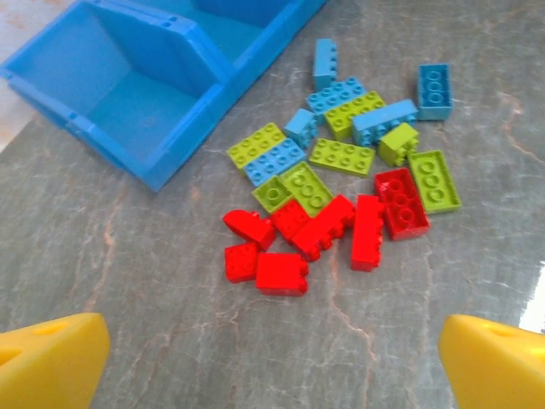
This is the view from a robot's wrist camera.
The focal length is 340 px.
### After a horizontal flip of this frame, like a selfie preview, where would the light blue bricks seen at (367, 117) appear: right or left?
left

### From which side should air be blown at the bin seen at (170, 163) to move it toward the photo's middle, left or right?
left

